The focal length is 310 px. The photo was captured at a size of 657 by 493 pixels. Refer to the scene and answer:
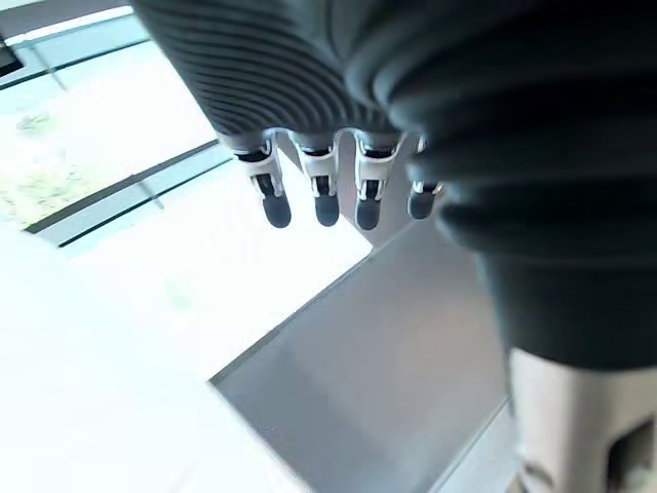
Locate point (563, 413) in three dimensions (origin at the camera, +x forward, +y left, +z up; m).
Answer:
(0.076, -0.055, -0.038)

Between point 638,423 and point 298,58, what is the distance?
119 mm

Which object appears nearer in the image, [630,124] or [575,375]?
[630,124]

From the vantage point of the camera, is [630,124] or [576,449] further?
[576,449]

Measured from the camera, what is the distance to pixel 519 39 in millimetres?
47

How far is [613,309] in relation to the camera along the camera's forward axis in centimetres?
6.3

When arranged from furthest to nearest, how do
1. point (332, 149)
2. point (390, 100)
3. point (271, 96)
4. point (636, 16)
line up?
point (332, 149) > point (271, 96) > point (390, 100) > point (636, 16)

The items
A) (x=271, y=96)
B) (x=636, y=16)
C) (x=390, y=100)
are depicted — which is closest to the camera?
(x=636, y=16)

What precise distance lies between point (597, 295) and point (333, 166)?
0.121 metres

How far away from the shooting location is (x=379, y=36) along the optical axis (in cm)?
5.4

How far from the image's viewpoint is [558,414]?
0.076 meters

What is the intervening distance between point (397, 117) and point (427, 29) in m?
0.018

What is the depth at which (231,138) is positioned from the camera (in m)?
0.104

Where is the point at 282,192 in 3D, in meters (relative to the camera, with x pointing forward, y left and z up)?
(0.153, 0.027, 0.031)

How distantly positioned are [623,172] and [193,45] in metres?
0.093

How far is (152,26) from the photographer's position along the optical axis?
74 millimetres

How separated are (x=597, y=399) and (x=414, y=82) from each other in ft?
0.262

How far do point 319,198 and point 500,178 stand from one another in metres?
0.120

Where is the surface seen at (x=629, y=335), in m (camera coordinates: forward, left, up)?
(0.064, -0.060, -0.016)

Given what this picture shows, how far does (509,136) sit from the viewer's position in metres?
0.056

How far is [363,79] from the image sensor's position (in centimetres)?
6.4

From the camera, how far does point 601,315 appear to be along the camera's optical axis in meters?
0.064

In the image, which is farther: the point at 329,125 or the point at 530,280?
the point at 329,125
